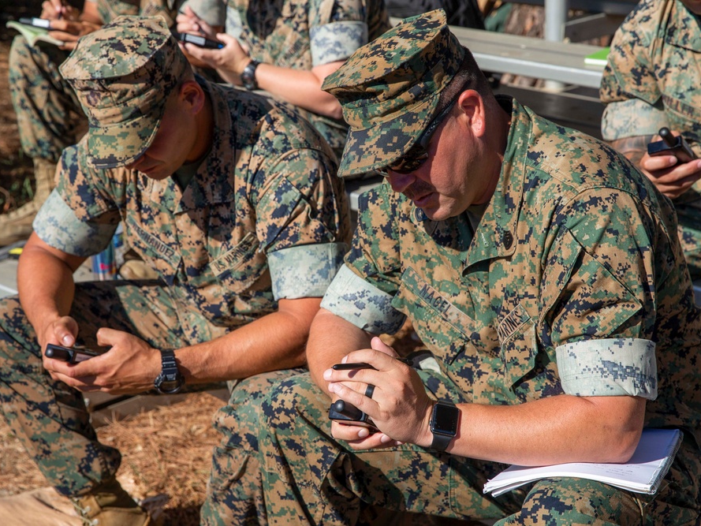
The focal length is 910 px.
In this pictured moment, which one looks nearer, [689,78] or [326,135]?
[689,78]

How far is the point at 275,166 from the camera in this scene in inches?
101

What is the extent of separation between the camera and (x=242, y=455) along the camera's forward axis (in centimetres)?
232

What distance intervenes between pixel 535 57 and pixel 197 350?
1.98 meters

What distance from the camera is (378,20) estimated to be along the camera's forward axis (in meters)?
3.66

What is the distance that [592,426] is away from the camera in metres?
1.79

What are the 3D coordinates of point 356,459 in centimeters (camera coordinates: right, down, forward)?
(1, 48, 222)

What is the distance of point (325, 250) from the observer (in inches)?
98.6

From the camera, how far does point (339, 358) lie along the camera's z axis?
2.20m

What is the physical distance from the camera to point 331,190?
101 inches

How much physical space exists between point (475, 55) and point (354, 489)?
2.18m

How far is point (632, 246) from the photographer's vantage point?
180 centimetres

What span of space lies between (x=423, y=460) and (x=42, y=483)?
1705 mm

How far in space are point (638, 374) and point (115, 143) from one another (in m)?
1.47

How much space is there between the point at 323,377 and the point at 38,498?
1442 millimetres

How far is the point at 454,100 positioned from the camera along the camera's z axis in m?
1.91

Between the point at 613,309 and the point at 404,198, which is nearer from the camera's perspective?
the point at 613,309

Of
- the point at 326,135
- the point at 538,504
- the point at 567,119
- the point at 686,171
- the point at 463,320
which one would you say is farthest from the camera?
the point at 567,119

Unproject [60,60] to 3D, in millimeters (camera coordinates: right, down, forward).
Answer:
(-1467, -1024, 4576)

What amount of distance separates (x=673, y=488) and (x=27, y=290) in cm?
190

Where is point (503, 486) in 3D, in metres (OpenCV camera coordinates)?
(0.32, 0.46, 1.88)

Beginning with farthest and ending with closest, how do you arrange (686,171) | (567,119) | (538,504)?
(567,119) > (686,171) > (538,504)

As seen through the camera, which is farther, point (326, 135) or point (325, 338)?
point (326, 135)
